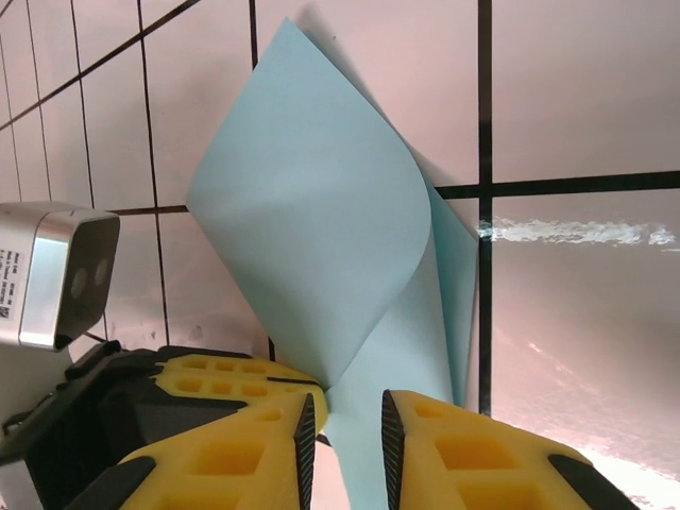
**Question:** If the gripper moved sideways into the white scuff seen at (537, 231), which side of the gripper, right or left, would lead into the contact, as the camera sees it?
**Answer:** Right.

**Question:** Compared with panning left, does panning the camera right carry more or less chance of the white scuff blocking the middle of the view?
**Answer:** More.

